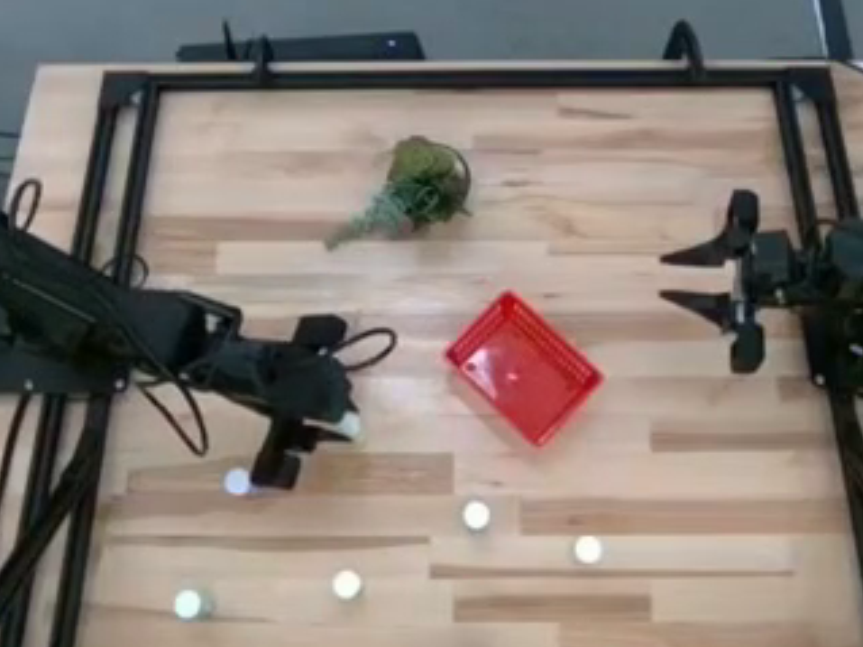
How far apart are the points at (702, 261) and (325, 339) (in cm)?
41.0
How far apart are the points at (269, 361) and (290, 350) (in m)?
0.023
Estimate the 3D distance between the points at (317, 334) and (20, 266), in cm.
31.1
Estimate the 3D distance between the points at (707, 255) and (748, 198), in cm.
7.3
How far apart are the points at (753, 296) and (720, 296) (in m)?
0.034
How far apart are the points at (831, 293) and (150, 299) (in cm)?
65.3
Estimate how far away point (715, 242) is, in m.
0.901
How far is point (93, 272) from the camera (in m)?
0.739
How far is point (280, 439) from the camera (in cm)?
87.3
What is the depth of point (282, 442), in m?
0.875
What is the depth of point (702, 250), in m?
0.907
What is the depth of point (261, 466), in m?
0.860
